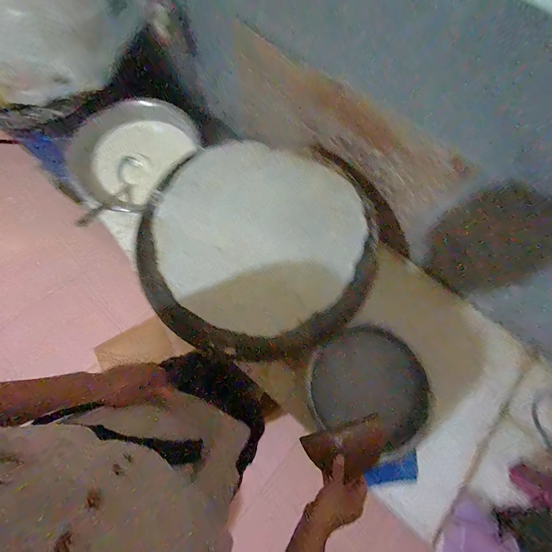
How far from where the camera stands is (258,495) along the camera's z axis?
819mm

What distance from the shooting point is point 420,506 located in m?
0.710

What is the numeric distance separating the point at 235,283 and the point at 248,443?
37.2 centimetres

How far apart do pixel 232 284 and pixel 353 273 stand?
0.259 meters

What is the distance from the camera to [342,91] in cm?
55.4

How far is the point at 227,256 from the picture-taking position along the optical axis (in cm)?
53.9

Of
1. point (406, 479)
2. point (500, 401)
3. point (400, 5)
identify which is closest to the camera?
point (400, 5)

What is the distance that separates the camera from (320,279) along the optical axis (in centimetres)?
55.3

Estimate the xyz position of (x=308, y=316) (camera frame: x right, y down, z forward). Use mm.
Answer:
(68, 85, 547)

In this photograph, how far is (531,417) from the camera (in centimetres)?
68.1

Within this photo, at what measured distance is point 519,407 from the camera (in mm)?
707

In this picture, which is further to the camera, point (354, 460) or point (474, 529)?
point (474, 529)

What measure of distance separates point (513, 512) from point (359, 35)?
1.050 metres

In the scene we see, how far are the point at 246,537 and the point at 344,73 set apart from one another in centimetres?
120.4

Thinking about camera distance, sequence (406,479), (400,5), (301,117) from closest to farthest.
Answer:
1. (400,5)
2. (301,117)
3. (406,479)

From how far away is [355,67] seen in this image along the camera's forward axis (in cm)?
51.3

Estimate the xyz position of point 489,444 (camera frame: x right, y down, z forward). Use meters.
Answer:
(0.584, 0.460, 0.711)

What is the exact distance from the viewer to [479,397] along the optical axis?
0.798m

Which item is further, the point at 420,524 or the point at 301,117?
the point at 420,524

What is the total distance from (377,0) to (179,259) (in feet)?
1.861

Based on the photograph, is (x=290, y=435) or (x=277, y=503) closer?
(x=277, y=503)

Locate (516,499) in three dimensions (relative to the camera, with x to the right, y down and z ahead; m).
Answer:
(0.557, 0.516, 0.601)

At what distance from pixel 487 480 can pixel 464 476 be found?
5.2cm
